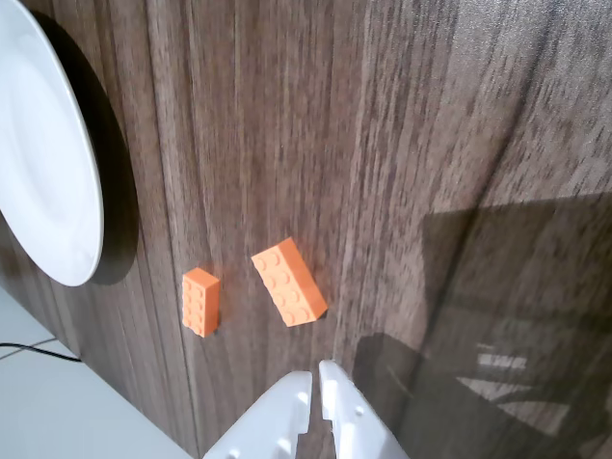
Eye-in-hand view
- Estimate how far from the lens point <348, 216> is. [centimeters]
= 12.7
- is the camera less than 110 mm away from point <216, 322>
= No
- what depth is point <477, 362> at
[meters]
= 0.116
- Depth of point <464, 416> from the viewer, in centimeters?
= 12.4
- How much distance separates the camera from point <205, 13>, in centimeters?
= 13.6
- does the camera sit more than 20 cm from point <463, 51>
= No
